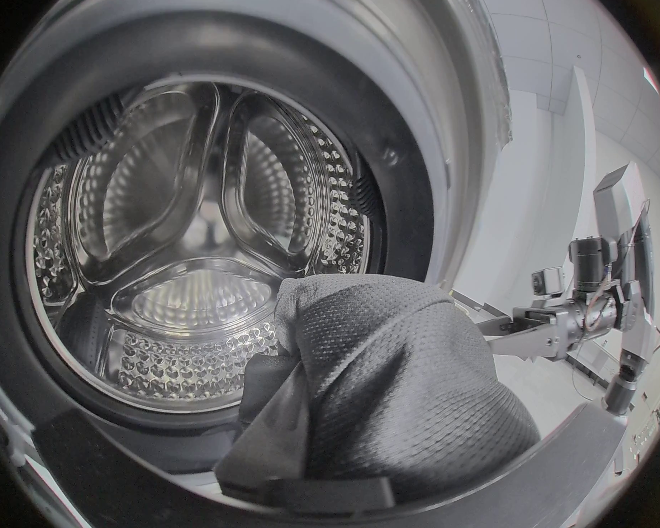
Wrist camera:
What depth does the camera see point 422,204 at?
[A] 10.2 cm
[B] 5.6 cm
A
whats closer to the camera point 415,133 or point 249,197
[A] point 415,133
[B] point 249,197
A
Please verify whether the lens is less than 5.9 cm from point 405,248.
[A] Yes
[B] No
B
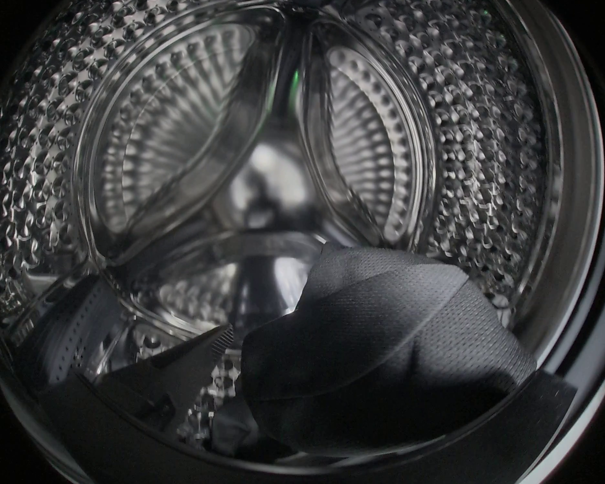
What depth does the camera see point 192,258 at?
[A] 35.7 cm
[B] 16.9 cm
B
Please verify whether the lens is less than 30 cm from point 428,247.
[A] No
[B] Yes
B
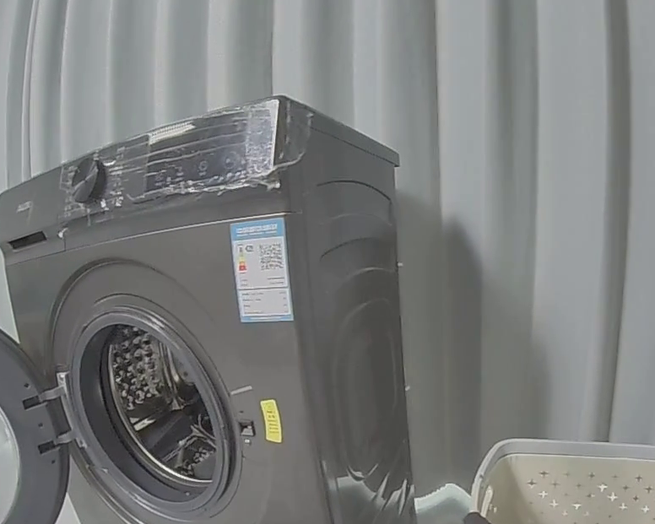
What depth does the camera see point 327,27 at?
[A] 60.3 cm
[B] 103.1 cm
B
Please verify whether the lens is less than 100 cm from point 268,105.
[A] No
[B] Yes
B
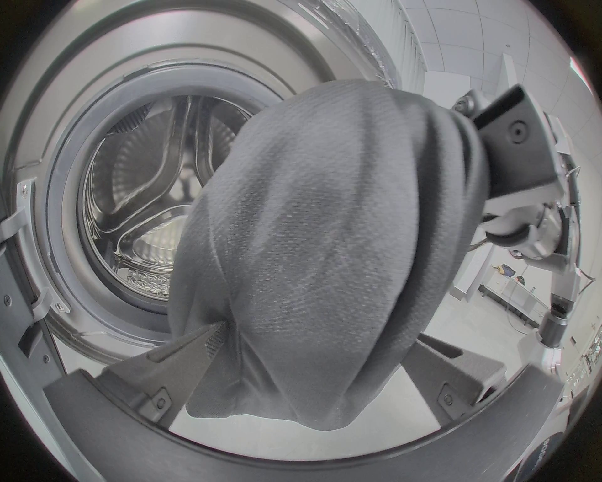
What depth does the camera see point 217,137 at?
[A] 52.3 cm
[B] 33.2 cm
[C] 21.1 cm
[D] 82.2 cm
B
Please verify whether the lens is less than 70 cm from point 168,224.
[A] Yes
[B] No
A
